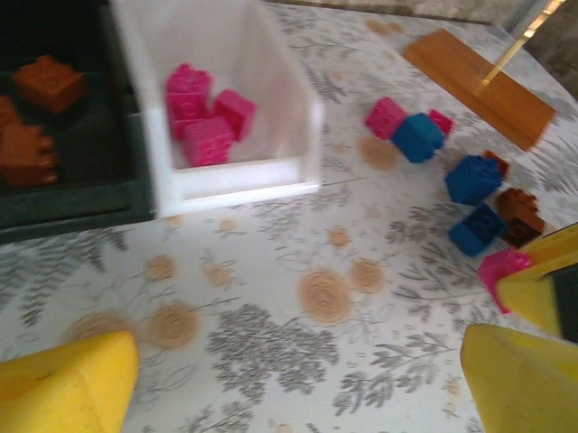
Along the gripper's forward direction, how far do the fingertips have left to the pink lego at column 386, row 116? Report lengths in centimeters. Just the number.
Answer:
29.7
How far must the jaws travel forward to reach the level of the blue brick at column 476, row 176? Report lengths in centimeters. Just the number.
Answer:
24.4
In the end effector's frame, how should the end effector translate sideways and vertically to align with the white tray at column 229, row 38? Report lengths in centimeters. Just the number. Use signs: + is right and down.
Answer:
-6.1, -8.0
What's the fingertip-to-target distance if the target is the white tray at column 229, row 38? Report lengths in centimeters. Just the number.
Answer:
31.3
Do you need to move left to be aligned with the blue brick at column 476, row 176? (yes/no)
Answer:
No.
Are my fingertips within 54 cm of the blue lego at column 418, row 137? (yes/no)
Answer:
Yes.
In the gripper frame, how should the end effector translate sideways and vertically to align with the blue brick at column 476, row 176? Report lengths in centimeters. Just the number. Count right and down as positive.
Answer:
17.1, 3.7
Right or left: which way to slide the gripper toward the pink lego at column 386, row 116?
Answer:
right
